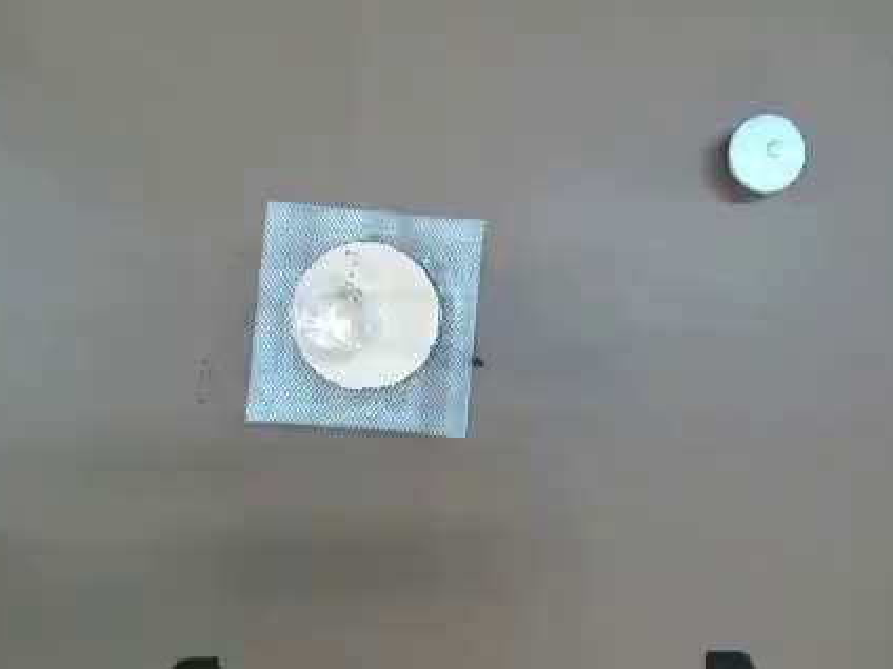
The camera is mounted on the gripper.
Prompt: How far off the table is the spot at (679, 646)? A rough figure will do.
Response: 0.00 m

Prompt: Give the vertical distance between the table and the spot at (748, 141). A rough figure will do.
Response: 0.03 m

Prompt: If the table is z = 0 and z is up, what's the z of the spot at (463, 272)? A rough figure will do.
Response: 0.13 m

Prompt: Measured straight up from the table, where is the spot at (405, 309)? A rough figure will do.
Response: 0.14 m

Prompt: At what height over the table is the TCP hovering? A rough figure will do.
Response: 0.44 m

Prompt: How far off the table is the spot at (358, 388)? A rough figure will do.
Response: 0.13 m

